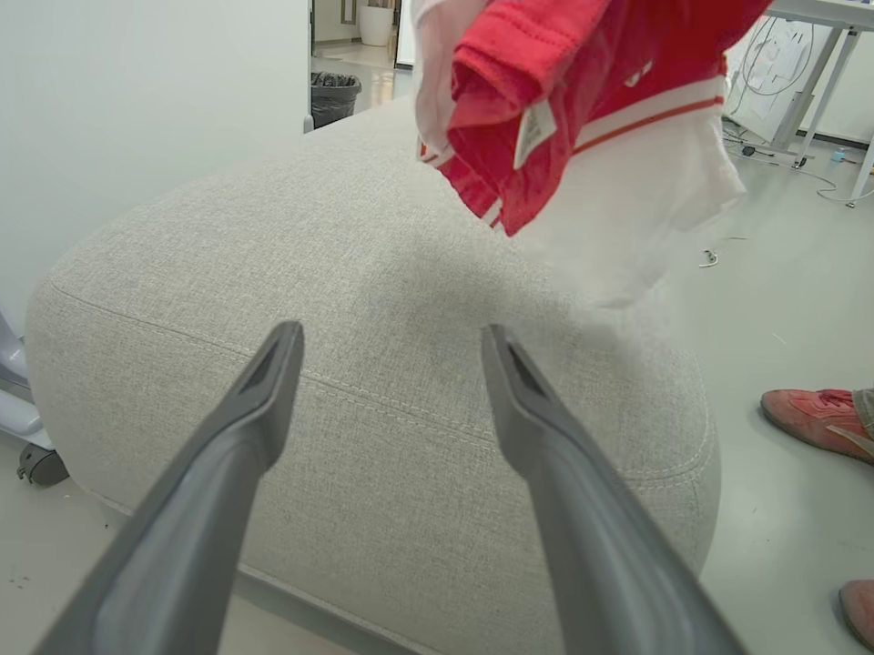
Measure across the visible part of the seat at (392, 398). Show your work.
Physical size ≈ 34.0 cm
Opposite edges: (249, 572), (517, 249)
Size in pixels = √((517 - 249)² + (572 - 249)²) = 420 px
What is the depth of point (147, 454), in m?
0.329
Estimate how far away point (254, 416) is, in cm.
7.8
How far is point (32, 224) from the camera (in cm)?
61.5
